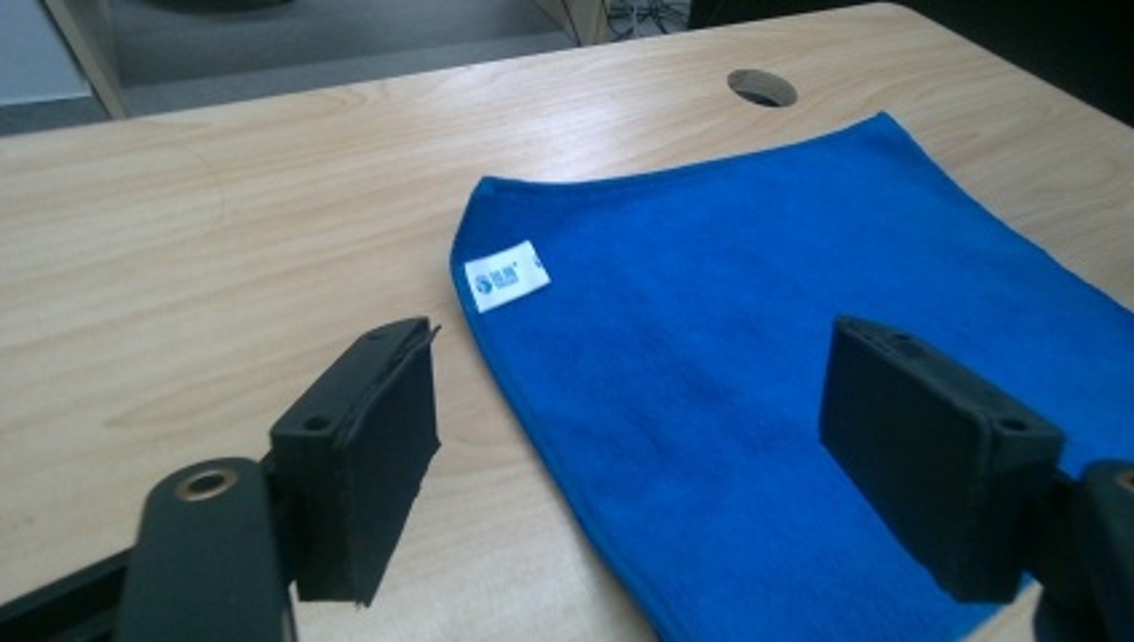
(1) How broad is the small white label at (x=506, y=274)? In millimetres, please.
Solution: Around 21 millimetres across.
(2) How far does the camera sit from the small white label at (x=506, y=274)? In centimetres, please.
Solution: 24.4 centimetres from the camera.
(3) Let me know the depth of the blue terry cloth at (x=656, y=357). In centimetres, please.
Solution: The camera is 23.5 centimetres from the blue terry cloth at (x=656, y=357).
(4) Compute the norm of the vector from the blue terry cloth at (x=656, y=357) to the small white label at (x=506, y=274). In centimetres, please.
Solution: approx 7.1 centimetres
